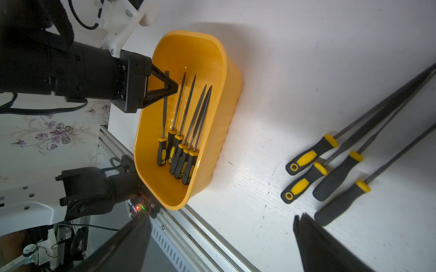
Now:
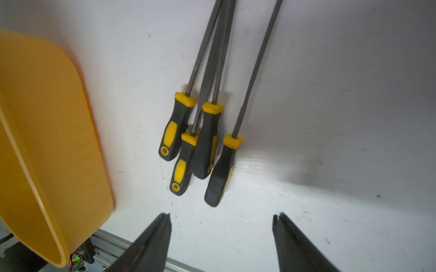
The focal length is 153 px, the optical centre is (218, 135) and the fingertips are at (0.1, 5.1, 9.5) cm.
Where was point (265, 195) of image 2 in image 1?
[368, 238]
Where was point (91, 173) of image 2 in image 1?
[214, 155]
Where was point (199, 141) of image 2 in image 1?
[332, 174]
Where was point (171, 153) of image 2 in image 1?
[298, 171]
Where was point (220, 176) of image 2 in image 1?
[341, 206]
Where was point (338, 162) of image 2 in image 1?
out of view
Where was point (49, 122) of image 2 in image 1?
[222, 115]
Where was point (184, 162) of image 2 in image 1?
[307, 182]
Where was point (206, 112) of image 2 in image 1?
[351, 157]
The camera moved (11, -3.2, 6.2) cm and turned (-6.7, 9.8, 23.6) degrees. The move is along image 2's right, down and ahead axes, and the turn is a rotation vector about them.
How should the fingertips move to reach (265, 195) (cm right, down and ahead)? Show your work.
Match in image 1: (368, 238)
Lens distortion: small
Corrected for the turn = (368, 238) rotated by (6.7, -9.8, -23.6) degrees = (338, 152)
Parallax in x = 338 − 265 = 73 px
Pixels from centre = 338 − 218 = 120 px
Depth = (focal length × move right − pixels from centre × move ahead) / parallax = (153 × 11 − 120 × 6.2) / 73 = (1683 − 744) / 73 = 939 / 73 = 12.9 cm
Right of the camera ≈ 3.9 cm
Down from the camera ≈ 4.7 cm
From the fingertips = (right, down, depth) − fingertips = (3.9, 4.7, 12.9) − (0.1, 5.1, 9.5) = (3.8, -0.4, 3.4) cm
Would closing now pinch that exact spot? no
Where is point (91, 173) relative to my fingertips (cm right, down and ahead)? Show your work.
Match in image 1: (214, 155)
Lens distortion: small
Corrected for the turn = (214, 155) rotated by (6.7, -9.8, -23.6) degrees = (193, 143)
Parallax in x = 193 − 91 = 102 px
Pixels from centre = 193 − 218 = -25 px
Depth = (focal length × move right − pixels from centre × move ahead) / parallax = (153 × 11 − (-25) × 6.2) / 102 = (1683 − (-155)) / 102 = 1838 / 102 = 18.0 cm
Right of the camera ≈ -15.0 cm
Down from the camera ≈ 4.3 cm
From the fingertips = (right, down, depth) − fingertips = (-15.0, 4.3, 18.0) − (0.1, 5.1, 9.5) = (-15.1, -0.8, 8.5) cm
Would closing now pinch that exact spot? no
